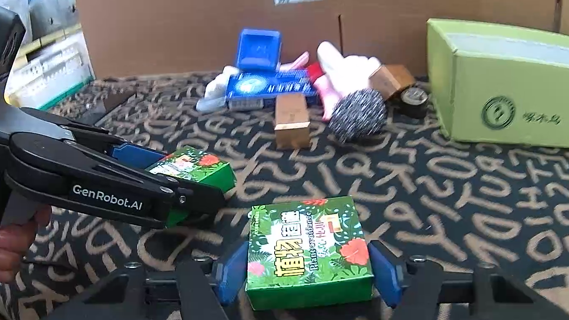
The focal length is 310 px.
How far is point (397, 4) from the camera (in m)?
0.396
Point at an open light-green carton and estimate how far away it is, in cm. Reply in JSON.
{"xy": [534, 95], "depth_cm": 23.0}
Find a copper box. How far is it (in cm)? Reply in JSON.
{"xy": [292, 122], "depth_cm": 28.2}
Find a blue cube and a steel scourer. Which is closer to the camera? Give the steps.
Blue cube: pixel (259, 49), depth ≈ 39.4 cm
Steel scourer: pixel (358, 114), depth ≈ 27.3 cm
Depths: 27.3 < 39.4
Closer: steel scourer
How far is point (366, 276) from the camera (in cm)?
11.7
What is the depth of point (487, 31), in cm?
33.9
